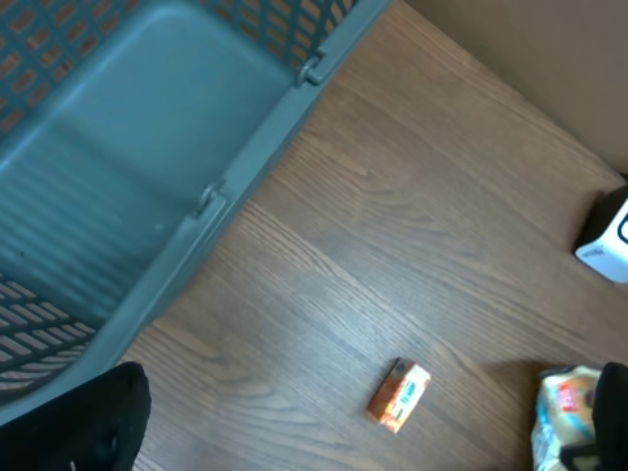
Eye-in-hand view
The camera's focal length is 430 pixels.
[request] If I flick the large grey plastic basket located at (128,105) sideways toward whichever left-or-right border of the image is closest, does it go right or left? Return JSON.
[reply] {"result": "left"}
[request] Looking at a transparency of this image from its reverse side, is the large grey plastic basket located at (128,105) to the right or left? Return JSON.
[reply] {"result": "right"}
